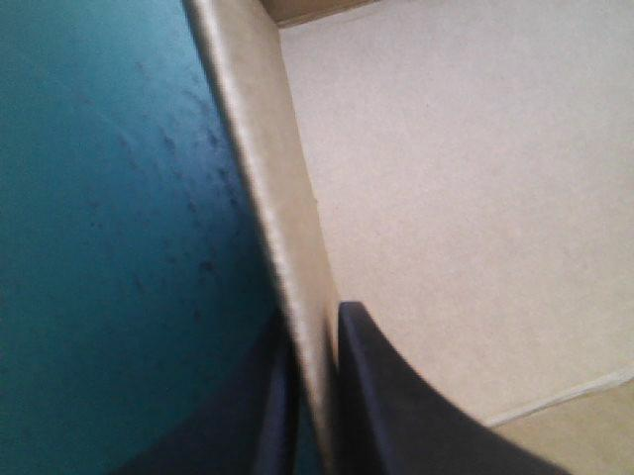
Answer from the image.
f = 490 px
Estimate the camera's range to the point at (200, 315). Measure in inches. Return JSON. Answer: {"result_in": 7.9}
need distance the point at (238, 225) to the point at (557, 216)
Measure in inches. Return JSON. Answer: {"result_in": 5.1}
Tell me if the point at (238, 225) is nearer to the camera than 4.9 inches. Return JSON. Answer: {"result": false}
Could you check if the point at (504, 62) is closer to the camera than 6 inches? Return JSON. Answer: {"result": false}
